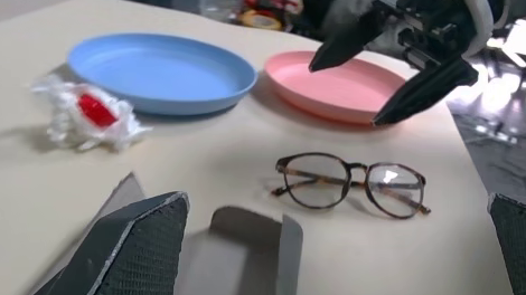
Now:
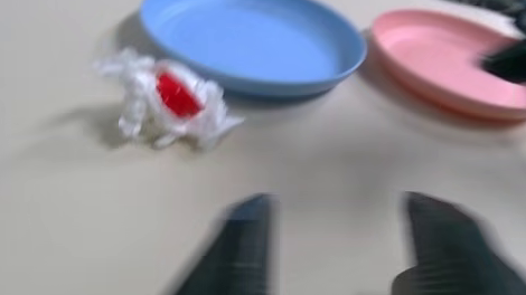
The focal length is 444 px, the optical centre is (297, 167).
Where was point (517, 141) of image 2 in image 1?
[385, 138]
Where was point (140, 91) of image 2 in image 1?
[64, 105]
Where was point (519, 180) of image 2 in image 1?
[382, 163]
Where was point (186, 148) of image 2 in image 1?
[104, 150]
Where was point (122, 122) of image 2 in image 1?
[50, 131]
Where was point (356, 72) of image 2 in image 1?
[249, 95]
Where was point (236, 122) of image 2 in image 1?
[145, 130]
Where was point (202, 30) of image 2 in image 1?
[122, 72]
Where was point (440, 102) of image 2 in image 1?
[321, 113]
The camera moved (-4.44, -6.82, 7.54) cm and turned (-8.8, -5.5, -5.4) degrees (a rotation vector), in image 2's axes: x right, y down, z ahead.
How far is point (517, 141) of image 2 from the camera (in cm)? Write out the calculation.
Same point in image 1: (385, 138)
Lens distortion: small
Corrected for the turn = (385, 138) rotated by (8.8, 5.5, 5.4) degrees = (438, 78)
Parallax in x = 438 - 517 = -79 px
Pixels from centre = 438 - 297 = 141 px
Depth = (focal length * move right - pixels from centre * move ahead) / parallax = (444 * (-4.44) - 141 * 7.54) / (-79) = (-1971.36 - 1063.14) / (-79) = -3034.5 / (-79) = 38.4 cm
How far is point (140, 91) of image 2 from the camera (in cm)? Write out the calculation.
Same point in image 1: (64, 105)
Lens distortion: small
Corrected for the turn = (64, 105) rotated by (8.8, 5.5, 5.4) degrees = (118, 18)
Parallax in y = 18 - 91 = -73 px
Pixels from centre = 18 - 167 = -149 px
Depth = (focal length * move down - pixels from centre * move ahead) / parallax = (444 * (-6.82) - (-149) * 7.54) / (-73) = (-3028.08 - (-1123.46)) / (-73) = -1904.62 / (-73) = 26.1 cm
